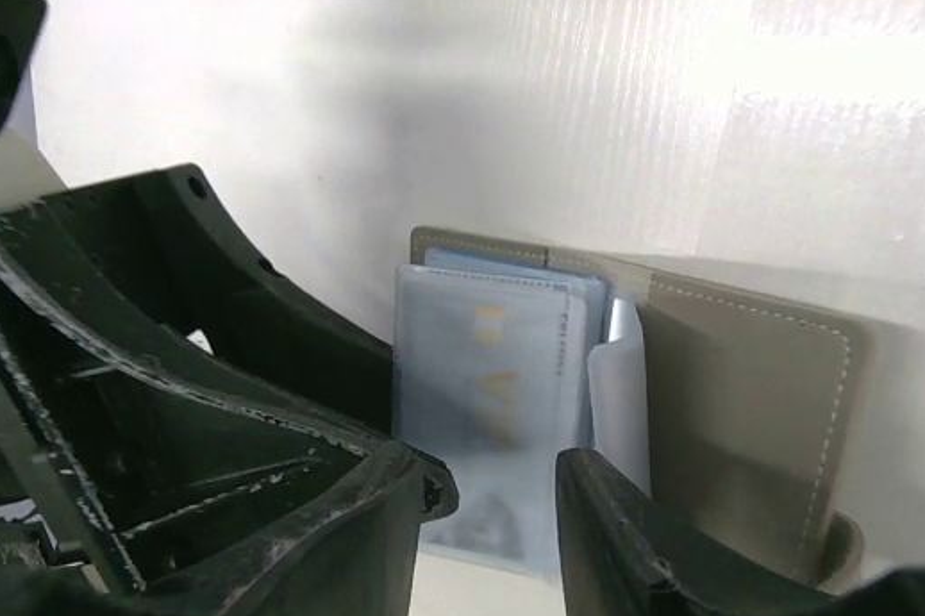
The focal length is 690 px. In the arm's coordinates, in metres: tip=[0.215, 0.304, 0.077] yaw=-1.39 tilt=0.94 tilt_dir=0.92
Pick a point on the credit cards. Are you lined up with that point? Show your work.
Credit cards: pixel (497, 397)
Spot straight below the gripper: (642, 407)
Offset right in the image: about -0.036 m
Offset up in the image: about 0.001 m
Image right, in the arm's axes = (cos(yaw), sin(yaw)) = (cos(-1.39), sin(-1.39)) = (0.180, -0.984)
Image up, in the arm's axes = (-sin(yaw), cos(yaw)) = (0.984, 0.180)
Move = offset right * image right + offset up * image up = -0.036 * (0.180, -0.984) + 0.001 * (0.984, 0.180) = (-0.005, 0.036) m
Target = tip + move = (0.215, 0.304) + (-0.005, 0.036) = (0.210, 0.340) m
Distance to move = sqrt((-0.005)^2 + 0.036^2) = 0.036 m
Lined up (within 0.02 m)? 0.036 >= 0.02, so no
